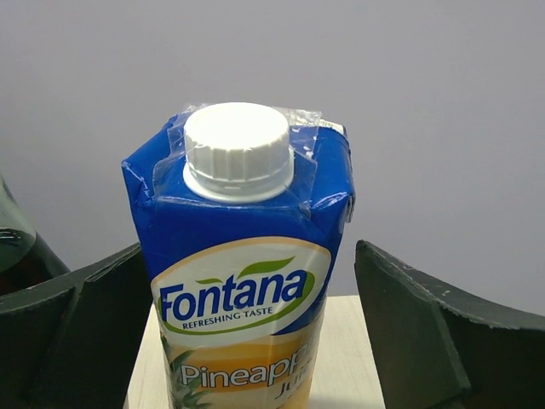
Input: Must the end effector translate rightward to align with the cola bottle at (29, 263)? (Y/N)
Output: N
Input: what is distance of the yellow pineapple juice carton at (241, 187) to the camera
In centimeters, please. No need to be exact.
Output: 9 centimetres
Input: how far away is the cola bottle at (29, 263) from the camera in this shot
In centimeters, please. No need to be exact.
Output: 11 centimetres
